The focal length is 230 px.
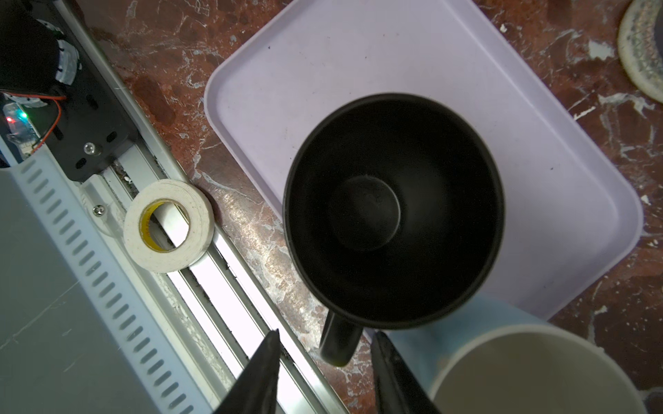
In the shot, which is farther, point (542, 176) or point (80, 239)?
point (80, 239)

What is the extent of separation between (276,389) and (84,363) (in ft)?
0.77

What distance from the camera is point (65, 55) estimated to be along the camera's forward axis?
0.20m

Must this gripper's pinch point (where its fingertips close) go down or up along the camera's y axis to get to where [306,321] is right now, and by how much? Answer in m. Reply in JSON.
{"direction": "down", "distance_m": 0.039}

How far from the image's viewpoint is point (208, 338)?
20.2 centimetres

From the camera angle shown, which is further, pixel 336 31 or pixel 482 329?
pixel 336 31

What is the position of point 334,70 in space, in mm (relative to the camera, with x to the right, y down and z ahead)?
(10, -111, 201)

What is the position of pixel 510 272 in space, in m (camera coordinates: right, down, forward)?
(0.151, 0.048, 0.187)

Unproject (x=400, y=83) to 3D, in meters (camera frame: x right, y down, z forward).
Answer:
(0.065, -0.099, 0.197)

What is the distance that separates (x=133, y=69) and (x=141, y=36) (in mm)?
30

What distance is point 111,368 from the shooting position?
20.3cm

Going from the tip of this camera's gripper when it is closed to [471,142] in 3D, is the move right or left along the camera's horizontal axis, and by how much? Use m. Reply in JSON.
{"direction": "right", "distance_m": 0.059}

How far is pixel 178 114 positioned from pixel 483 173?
238mm

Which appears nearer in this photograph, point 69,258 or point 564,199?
point 564,199

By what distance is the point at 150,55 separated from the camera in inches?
8.46

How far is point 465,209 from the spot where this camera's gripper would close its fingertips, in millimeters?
86

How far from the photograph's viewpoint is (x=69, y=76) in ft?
0.66

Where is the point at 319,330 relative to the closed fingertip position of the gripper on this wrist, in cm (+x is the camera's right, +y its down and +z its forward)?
(-0.4, 4.5, 10.2)

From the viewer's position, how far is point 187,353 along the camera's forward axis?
0.20 meters

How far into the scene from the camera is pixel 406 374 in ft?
0.23

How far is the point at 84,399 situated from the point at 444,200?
12.88 inches

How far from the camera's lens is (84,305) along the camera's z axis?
0.21 metres

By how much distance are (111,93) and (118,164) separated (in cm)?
6.1

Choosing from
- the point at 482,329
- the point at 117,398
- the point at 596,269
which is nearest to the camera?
the point at 482,329

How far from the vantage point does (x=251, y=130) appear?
0.20 metres

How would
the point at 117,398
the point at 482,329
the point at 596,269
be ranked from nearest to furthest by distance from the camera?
the point at 482,329
the point at 596,269
the point at 117,398

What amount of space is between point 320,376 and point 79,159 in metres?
0.27
